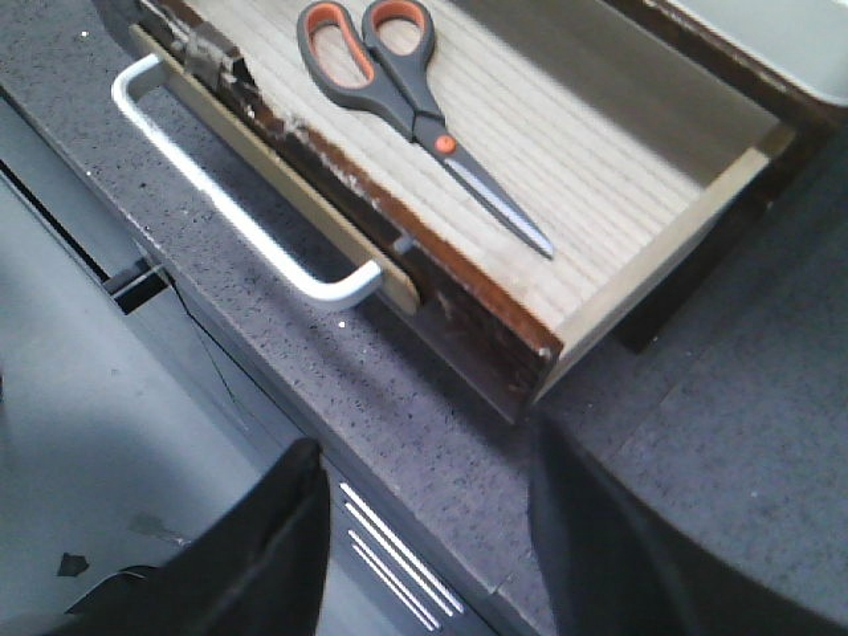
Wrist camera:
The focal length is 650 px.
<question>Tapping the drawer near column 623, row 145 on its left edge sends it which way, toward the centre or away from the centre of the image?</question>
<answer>away from the centre</answer>
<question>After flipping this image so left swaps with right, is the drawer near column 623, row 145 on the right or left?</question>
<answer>left</answer>
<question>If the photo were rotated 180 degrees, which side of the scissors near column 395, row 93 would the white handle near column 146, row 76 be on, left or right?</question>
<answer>right</answer>
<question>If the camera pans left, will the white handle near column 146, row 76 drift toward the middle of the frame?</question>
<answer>yes</answer>
